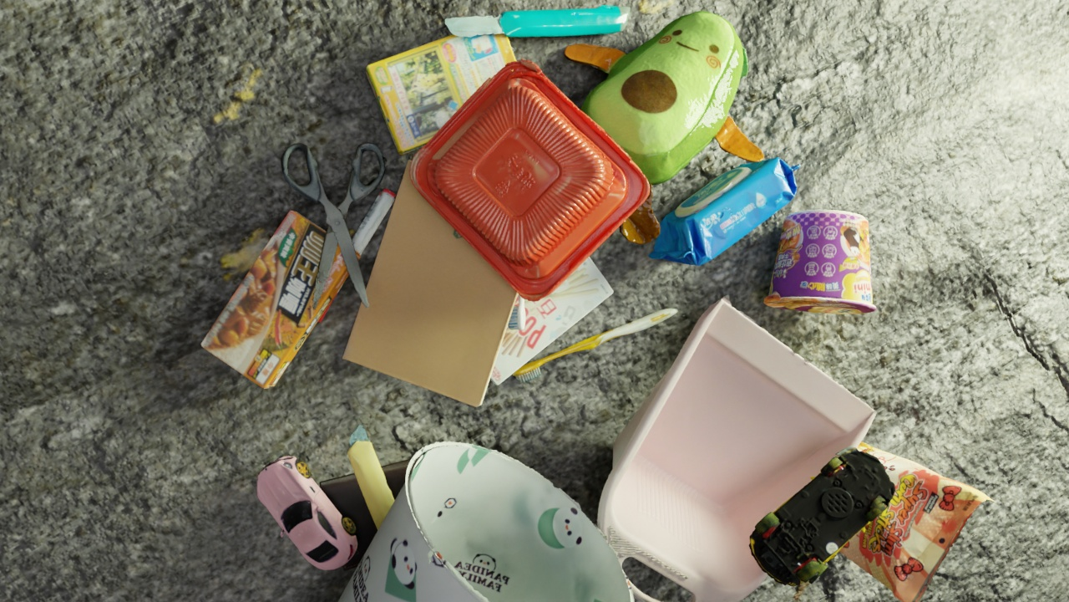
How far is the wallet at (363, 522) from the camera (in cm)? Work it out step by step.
Edge pixels: (329, 479), (352, 568)
Actual size across the line of sight ~ 9.3 cm
Size in the image = sqrt((352 - 329)**2 + (568 - 479)**2) = 92 px
Focal length ~ 770 px
Distance = focal length * actual size / size in the image = 770 * 9.3 / 92 = 77.8 cm
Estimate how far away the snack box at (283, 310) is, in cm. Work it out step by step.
Edge pixels: (324, 230), (232, 368)
Actual size across the line of sight ~ 15.6 cm
Size in the image = sqrt((324 - 232)**2 + (368 - 230)**2) = 166 px
Distance = focal length * actual size / size in the image = 770 * 15.6 / 166 = 72.4 cm
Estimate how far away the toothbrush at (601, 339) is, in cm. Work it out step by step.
Edge pixels: (515, 378), (673, 308)
Actual size across the line of sight ~ 18.2 cm
Size in the image = sqrt((673 - 515)**2 + (378 - 308)**2) = 173 px
Distance = focal length * actual size / size in the image = 770 * 18.2 / 173 = 81.0 cm
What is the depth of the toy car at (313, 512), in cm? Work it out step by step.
Edge pixels: (267, 465), (346, 564)
Actual size across the line of sight ~ 12.2 cm
Size in the image = sqrt((346 - 267)**2 + (564 - 465)**2) = 127 px
Distance = focal length * actual size / size in the image = 770 * 12.2 / 127 = 74.0 cm
